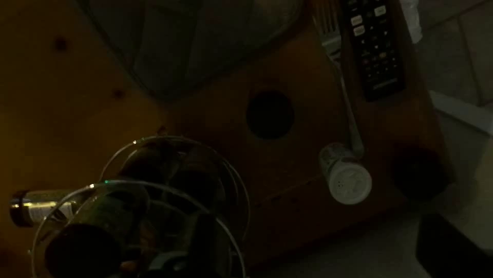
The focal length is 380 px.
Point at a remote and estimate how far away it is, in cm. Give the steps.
Pixel: (375, 48)
Endpoints: (352, 47), (396, 37)
Span in the image = √((396 - 352)² + (47 - 37)²) = 45 px
Actual span ≈ 4.4 cm
Distance = focal length · actual span / span in the image = 380 · 4.4 / 45 = 37.2 cm
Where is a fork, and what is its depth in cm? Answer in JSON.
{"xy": [346, 94], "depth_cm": 42.3}
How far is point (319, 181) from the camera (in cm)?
47.0
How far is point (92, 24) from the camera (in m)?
0.398
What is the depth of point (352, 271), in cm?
45.4
